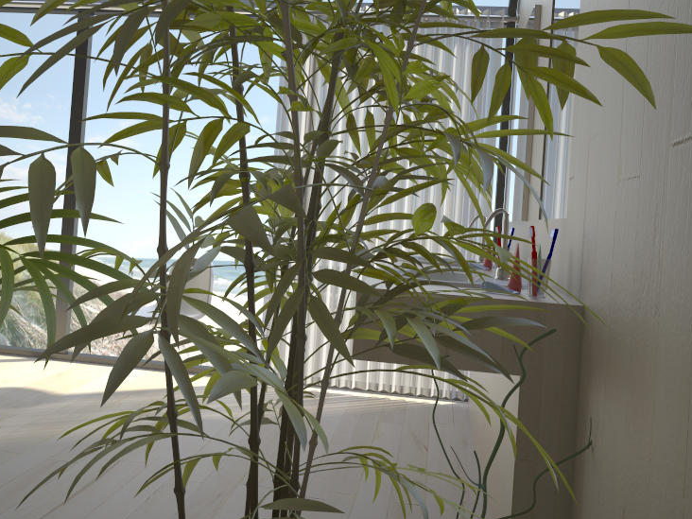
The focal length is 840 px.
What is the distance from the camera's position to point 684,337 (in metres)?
1.20

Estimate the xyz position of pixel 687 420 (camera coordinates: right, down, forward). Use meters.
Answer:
(0.46, 0.21, 1.17)

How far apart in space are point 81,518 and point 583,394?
4.93 feet

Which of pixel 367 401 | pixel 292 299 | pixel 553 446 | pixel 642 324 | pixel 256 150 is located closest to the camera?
pixel 292 299

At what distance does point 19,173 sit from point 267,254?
46.0 feet

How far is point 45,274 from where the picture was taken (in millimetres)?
929

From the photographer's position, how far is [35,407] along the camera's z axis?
3.73 meters

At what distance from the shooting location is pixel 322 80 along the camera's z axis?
15.0 ft

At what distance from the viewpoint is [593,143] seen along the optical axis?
6.53 ft

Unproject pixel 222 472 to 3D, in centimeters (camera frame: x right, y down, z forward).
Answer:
(-44, 76, 305)

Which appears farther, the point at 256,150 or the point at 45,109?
the point at 256,150

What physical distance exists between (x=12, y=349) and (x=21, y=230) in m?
9.84

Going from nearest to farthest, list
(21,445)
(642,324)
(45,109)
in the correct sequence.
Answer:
(642,324)
(21,445)
(45,109)

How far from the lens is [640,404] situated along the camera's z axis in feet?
4.67

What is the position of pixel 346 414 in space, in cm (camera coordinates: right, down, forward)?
(0, 74, 410)

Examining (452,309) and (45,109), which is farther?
(45,109)

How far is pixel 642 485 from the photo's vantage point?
1386 millimetres

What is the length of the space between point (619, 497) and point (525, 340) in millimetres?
526

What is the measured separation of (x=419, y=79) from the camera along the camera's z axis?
1229 mm

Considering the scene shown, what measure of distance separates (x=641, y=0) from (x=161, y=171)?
1089 mm

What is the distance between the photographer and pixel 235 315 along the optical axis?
15.1 meters

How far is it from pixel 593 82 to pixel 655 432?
1.00 meters

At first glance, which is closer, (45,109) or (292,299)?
(292,299)
